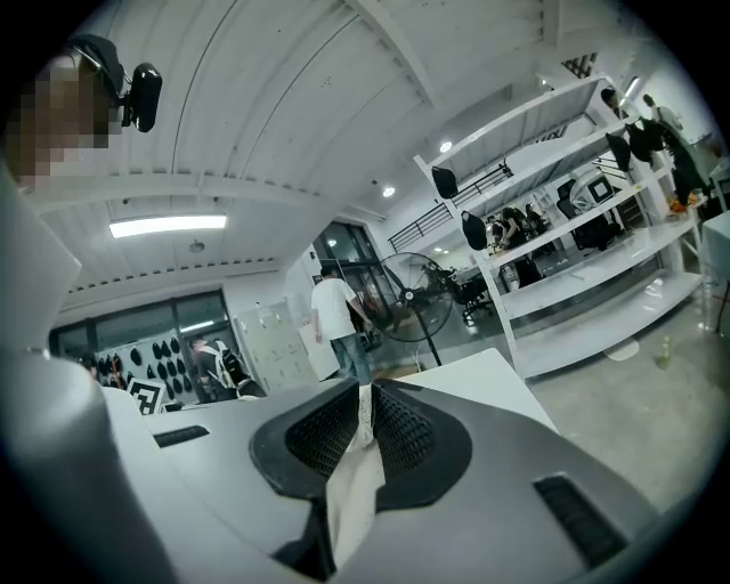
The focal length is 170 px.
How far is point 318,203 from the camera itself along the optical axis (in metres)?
2.255

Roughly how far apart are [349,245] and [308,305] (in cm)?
337.1

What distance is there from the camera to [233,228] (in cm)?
199.9

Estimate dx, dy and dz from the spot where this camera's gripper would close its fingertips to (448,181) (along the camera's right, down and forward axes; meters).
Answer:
(0.568, -0.830, 0.874)

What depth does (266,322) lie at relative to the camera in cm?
253.9

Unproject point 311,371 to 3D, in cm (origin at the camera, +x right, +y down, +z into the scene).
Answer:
(-92.9, 129.0, 275.2)

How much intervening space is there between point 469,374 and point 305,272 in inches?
157.45

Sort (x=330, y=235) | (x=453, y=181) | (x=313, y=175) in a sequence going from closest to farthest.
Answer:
(x=453, y=181) < (x=313, y=175) < (x=330, y=235)

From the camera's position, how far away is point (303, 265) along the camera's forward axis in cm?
400.1

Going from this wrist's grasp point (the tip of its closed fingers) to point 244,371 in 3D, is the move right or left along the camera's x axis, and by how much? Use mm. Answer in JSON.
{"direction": "left", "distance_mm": 1397}

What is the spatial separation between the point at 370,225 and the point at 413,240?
1996 mm

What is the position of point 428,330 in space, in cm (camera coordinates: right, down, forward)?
(53.6, 29.5, 142.6)

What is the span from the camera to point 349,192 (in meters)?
2.143

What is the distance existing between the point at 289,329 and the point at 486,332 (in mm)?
2932

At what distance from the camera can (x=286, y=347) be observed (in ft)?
8.591

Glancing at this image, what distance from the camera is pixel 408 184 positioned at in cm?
603.8

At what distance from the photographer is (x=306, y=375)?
2.653m

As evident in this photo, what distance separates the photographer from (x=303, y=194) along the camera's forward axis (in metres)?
2.064

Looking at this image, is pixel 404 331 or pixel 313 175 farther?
pixel 313 175

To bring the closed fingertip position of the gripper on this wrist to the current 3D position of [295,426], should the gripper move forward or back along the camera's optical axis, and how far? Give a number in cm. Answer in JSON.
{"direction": "back", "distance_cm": 4.3}

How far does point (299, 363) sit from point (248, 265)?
6.954 ft

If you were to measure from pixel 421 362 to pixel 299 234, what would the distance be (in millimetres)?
2845

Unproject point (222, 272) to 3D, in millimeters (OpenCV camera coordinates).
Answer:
(-2591, -437, 2585)

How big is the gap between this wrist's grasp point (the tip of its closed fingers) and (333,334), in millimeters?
1952

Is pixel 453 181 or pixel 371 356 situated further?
pixel 371 356

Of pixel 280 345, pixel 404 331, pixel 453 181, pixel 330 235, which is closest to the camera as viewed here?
pixel 453 181

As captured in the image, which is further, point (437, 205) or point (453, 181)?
point (437, 205)
